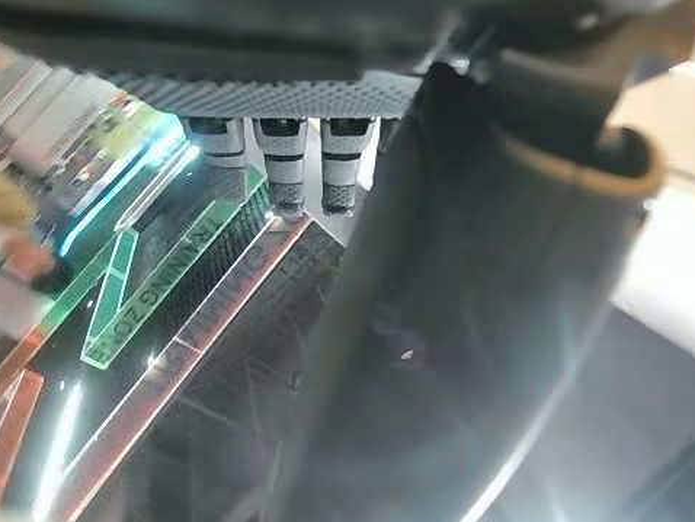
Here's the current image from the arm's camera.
What's nearer the camera in this picture, the spot at (528, 76) or the spot at (287, 499)? Tell me briefly. The spot at (528, 76), by the look of it.
How far away from the viewer does the spot at (207, 106) sit? Answer in a sentence. It's roughly 80 mm from the lens.
Roughly how far is the spot at (287, 499) from the spot at (418, 468) in the actual scene? Tell me briefly. ~25 mm
the depth at the spot at (361, 412)? Answer in a sentence. It's 66 mm away.
Tell me the distance between the camera and the spot at (436, 429). Tell me briefly. Approximately 66 mm.
